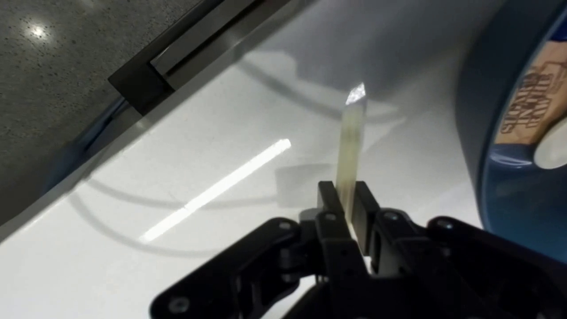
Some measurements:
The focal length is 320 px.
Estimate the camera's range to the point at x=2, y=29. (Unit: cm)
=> Estimated at 88cm.
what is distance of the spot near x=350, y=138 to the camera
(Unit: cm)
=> 18cm from the camera.
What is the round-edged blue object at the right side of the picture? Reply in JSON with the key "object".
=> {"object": "container"}
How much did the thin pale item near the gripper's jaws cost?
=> I can't tell its cost from the photo.
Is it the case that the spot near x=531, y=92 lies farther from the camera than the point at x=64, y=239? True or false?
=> false
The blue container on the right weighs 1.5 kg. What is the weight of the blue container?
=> The blue container weighs 1.5 kg.
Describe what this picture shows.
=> A black gripper is at a narrow, pale strip-like item over a shiny white surface, with part of a blue container on the right and a speckled grey floor at the upper left.
